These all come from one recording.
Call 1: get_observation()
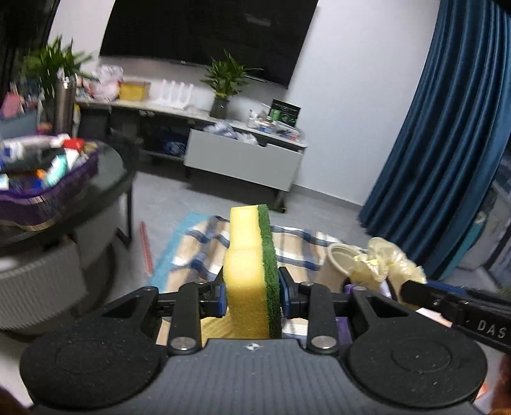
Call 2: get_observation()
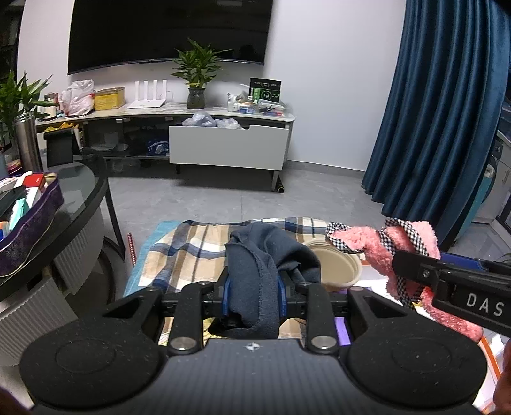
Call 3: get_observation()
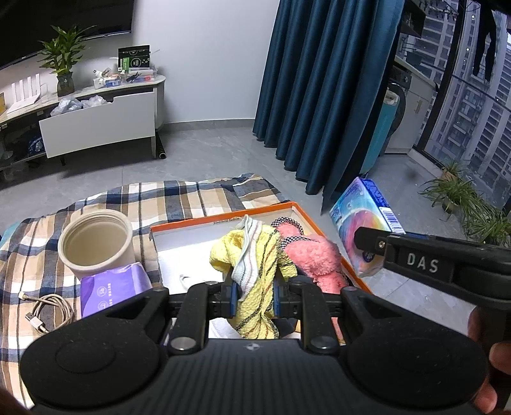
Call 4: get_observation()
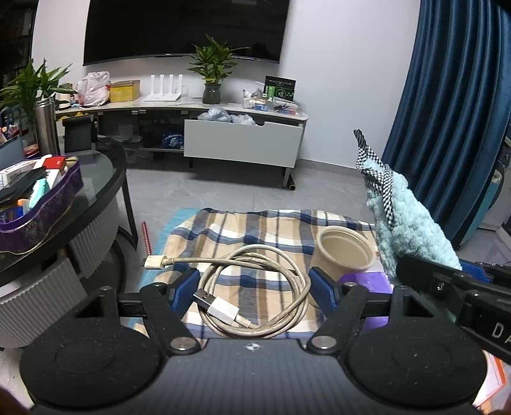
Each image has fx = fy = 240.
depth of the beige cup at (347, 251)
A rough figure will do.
1ft
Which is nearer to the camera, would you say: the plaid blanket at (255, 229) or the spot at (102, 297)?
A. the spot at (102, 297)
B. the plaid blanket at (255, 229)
A. the spot at (102, 297)
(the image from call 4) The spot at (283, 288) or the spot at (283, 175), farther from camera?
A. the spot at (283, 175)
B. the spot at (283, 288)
A. the spot at (283, 175)
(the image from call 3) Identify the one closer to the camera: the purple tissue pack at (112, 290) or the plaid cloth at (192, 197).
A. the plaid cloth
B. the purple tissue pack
B. the purple tissue pack
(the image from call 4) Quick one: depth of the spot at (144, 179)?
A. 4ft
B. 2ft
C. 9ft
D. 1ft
A. 4ft
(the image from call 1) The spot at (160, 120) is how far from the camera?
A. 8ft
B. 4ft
B. 4ft
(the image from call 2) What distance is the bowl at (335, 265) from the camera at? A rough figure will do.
1ft
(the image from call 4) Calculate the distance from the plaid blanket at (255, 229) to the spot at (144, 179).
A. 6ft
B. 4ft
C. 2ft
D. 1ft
B. 4ft
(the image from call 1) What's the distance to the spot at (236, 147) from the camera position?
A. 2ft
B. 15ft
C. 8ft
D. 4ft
D. 4ft
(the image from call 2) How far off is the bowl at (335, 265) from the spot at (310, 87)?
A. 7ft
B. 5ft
B. 5ft
